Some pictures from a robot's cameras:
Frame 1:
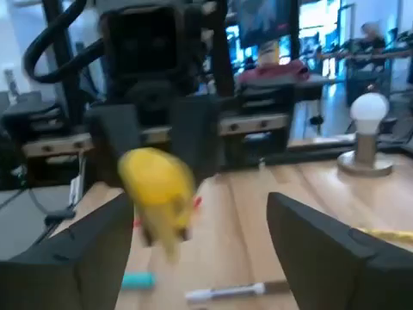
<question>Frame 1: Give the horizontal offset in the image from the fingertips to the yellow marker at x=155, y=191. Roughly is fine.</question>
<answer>2 cm to the left</answer>
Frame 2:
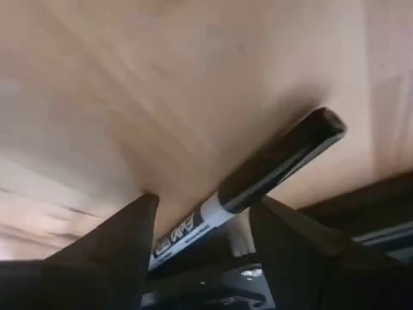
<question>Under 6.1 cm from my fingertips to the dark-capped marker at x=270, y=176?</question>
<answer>yes</answer>
